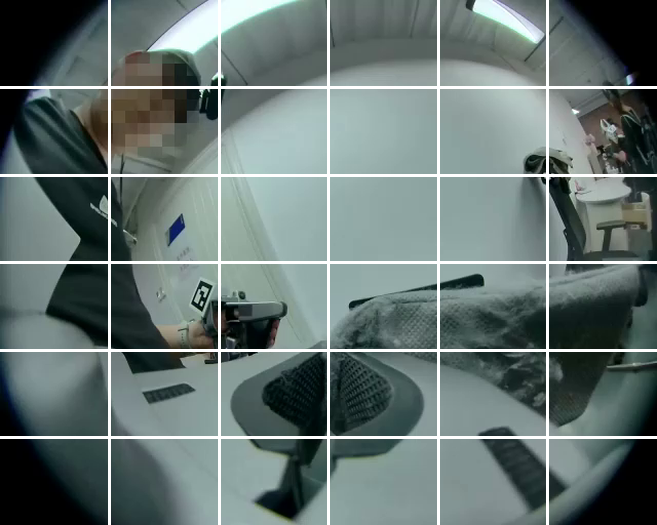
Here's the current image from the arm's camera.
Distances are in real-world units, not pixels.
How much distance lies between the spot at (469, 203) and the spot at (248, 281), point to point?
131.4 cm

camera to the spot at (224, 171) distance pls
78.4 cm

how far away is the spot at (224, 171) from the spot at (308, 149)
56.9 cm

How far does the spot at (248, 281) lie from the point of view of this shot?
82.6 cm

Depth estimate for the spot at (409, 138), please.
63.7 cm

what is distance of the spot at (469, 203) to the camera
63.8 cm

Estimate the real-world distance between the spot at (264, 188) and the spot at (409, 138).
83.6 cm

